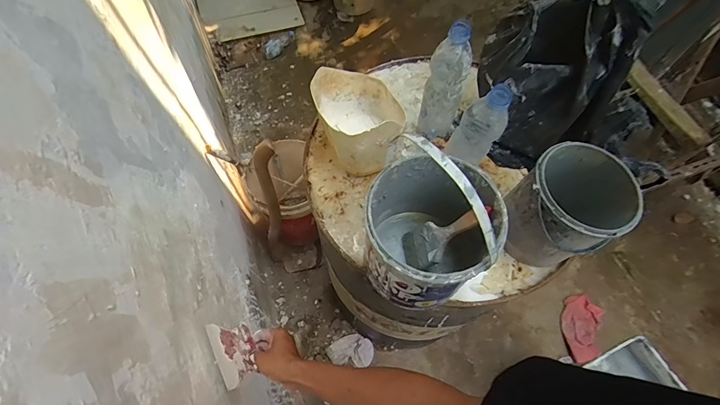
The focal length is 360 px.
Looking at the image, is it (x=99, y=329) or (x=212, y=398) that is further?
(x=212, y=398)

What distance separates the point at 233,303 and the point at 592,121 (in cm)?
92.5

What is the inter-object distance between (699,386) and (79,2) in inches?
90.87

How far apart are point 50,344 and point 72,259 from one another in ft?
0.32

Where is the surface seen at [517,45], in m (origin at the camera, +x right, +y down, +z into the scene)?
(0.249, -0.248, 0.566)

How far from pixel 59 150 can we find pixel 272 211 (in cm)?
77.3

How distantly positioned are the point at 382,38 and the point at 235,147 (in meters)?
1.15

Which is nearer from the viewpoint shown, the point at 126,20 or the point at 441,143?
the point at 441,143

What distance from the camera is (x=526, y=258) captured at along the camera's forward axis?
2.047ft

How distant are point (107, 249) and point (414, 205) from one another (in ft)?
1.55

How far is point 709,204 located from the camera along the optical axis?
1.82 metres

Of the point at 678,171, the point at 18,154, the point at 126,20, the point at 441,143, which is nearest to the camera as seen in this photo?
the point at 18,154

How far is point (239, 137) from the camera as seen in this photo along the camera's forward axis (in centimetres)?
188.8

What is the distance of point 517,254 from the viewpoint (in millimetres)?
635

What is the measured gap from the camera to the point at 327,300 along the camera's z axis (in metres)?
1.52

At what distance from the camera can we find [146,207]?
62.7 cm

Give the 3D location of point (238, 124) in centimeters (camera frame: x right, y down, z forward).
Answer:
(-65.9, -42.5, 194.5)

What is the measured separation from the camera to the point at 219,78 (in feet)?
7.06

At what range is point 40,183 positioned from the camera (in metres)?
0.39

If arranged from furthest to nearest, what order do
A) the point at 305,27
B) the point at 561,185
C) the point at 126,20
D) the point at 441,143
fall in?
the point at 305,27, the point at 126,20, the point at 441,143, the point at 561,185

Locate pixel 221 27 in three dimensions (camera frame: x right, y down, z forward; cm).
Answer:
(-88.0, -111.6, 228.2)

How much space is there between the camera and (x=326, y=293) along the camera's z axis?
153.5 cm

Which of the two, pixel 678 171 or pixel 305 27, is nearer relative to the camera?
pixel 678 171
